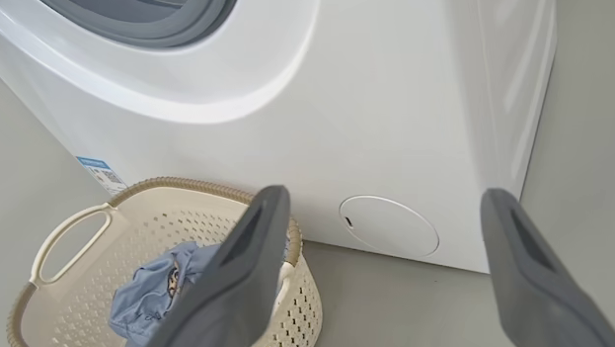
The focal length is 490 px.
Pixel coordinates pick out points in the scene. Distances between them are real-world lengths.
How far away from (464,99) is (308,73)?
11.8 cm

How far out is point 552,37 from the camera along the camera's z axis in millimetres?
625

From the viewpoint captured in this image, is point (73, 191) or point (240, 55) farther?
point (73, 191)

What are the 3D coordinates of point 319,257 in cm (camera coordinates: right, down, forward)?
(1.6, 9.7, 58.7)

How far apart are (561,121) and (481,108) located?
0.312m

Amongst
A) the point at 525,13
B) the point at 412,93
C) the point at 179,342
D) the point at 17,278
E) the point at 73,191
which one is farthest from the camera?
the point at 73,191

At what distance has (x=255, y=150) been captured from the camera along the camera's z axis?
48.3 cm

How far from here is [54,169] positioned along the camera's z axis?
0.961 metres

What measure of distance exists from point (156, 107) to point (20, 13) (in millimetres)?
166

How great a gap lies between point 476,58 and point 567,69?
0.421m

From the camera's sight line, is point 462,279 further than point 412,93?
Yes

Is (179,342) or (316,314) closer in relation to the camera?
(179,342)

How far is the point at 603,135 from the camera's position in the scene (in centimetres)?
55.2

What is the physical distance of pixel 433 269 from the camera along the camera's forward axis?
520 millimetres

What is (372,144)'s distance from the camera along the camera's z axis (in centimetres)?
39.5

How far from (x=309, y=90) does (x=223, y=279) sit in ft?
1.012

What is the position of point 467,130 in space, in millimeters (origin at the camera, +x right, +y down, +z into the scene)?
(114, -30, 337)

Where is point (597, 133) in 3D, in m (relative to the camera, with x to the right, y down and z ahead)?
(0.353, -0.046, 0.557)

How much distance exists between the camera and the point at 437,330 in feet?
1.561

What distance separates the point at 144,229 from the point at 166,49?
24.1cm

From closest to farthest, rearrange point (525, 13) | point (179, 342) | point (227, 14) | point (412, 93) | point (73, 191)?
point (179, 342)
point (412, 93)
point (227, 14)
point (525, 13)
point (73, 191)

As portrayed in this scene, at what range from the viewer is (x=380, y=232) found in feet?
1.628

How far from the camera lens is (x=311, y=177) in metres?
0.475
